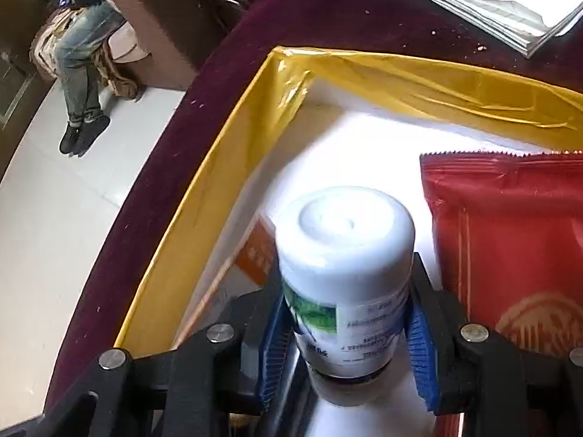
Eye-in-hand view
- breadth of the white bottle: 31 mm.
- farther item, the white bottle vs the red foil packet: The red foil packet.
